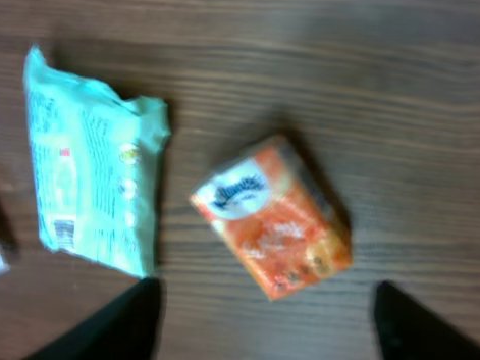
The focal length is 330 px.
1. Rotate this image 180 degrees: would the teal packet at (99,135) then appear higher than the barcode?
no
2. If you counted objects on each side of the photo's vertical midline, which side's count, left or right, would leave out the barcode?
right
